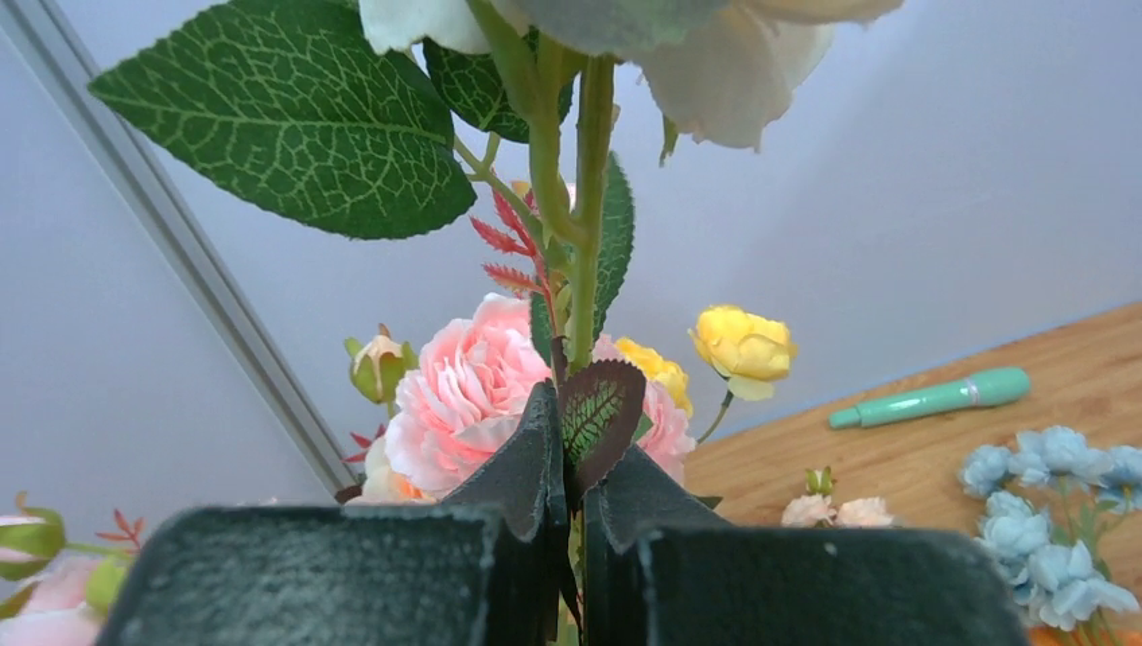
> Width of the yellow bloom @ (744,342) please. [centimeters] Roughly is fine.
It's about 5 centimetres across.
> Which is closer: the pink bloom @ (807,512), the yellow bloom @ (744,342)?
It looks like the yellow bloom is nearer.
